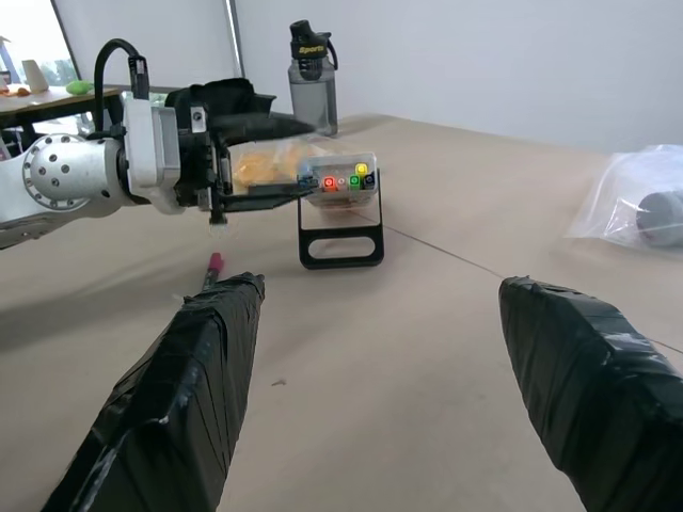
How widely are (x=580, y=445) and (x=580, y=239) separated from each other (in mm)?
385

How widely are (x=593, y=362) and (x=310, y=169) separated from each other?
348mm

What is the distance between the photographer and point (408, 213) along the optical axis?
47.4 cm

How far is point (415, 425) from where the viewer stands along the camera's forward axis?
234mm

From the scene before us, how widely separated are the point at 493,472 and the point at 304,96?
690 millimetres

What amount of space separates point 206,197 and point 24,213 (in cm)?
13.0

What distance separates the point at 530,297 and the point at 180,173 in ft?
0.854

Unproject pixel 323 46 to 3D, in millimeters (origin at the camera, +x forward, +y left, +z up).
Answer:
(736, 26, 371)

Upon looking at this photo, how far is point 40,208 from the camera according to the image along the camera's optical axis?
29.3 cm

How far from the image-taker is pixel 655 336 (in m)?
0.279

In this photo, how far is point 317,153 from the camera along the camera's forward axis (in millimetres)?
540

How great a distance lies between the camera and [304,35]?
2.343 feet

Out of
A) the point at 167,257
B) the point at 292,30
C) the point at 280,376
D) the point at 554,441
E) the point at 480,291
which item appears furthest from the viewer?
the point at 292,30

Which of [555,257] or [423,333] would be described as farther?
[555,257]

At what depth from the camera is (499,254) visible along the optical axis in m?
0.388

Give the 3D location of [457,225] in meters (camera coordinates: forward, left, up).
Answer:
(0.443, -0.126, 0.032)

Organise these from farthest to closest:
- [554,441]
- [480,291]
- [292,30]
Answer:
[292,30] → [480,291] → [554,441]

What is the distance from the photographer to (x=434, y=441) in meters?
0.224

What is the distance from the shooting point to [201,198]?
0.295 meters

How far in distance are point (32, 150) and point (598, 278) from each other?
0.441 meters

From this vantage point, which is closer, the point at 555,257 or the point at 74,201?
the point at 74,201

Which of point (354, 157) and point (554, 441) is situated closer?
point (554, 441)

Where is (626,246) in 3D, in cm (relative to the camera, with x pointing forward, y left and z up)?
(37.9, -26.3, 0.9)
